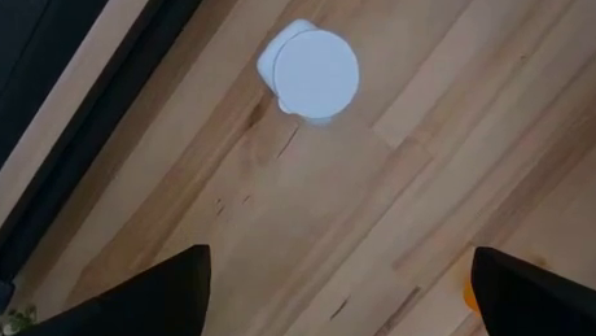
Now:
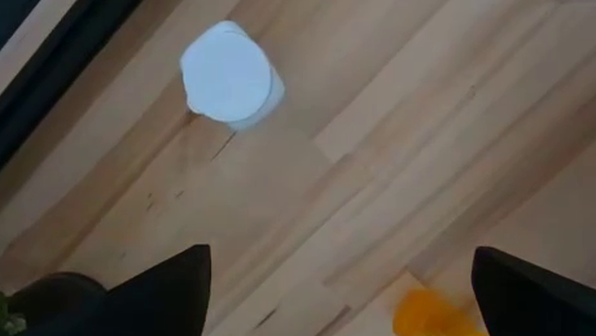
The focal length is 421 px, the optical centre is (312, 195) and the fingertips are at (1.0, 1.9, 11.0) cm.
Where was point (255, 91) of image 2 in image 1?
[345, 85]
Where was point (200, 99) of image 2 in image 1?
[292, 100]
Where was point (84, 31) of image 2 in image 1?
[145, 49]
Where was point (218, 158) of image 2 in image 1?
[282, 156]
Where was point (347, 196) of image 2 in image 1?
[409, 180]
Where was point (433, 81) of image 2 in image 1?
[485, 53]
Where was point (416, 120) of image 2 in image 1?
[471, 94]
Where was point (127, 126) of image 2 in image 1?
[189, 138]
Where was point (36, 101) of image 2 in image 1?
[101, 125]
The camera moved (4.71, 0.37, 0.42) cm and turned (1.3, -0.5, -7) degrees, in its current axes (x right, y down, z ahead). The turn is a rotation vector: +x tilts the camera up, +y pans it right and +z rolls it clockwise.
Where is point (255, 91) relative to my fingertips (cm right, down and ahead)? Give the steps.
Same point in image 1: (345, 85)
Lens distortion: small
Without the rotation = (345, 85) rotated by (-1.3, 0.5, 7) degrees = (361, 100)
Disparity in x = 361 - 255 = 106 px
Pixels from centre = 361 - 312 = 49 px
Depth = (focal length * move right - pixels from centre * move ahead) / disparity = (421 * 4.71 - 49 * 0.42) / 106 = (1982.91 - 20.58) / 106 = 1962.33 / 106 = 18.5 cm
Right of the camera = (x - centre x) * depth / focal length = (255 - 312) * 18.5 / 421 = -2.5 cm
Down from the camera = (y - centre y) * depth / focal length = (91 - 195) * 18.5 / 421 = -4.6 cm
Offset = (right, down, depth) - fingertips = (-2.5, -4.6, 18.5) - (1.0, 1.9, 11.0) = (-3.5, -6.5, 7.5) cm
Between the fingers? no
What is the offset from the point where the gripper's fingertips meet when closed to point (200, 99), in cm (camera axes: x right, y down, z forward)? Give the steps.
Same point in image 1: (292, 100)
Lens distortion: small
Without the rotation = (292, 100) rotated by (-1.3, 0.5, 7) degrees = (307, 108)
Disparity in x = 307 - 200 = 107 px
Pixels from centre = 307 - 312 = -5 px
Depth = (focal length * move right - pixels from centre * move ahead) / disparity = (421 * 4.71 - (-5) * 0.42) / 107 = (1982.91 - (-2.1)) / 107 = 1985.01 / 107 = 18.6 cm
Right of the camera = (x - centre x) * depth / focal length = (200 - 312) * 18.6 / 421 = -4.9 cm
Down from the camera = (y - centre y) * depth / focal length = (99 - 195) * 18.6 / 421 = -4.2 cm
Offset = (right, down, depth) - fingertips = (-4.9, -4.2, 18.6) - (1.0, 1.9, 11.0) = (-5.9, -6.1, 7.6) cm
Between the fingers? no
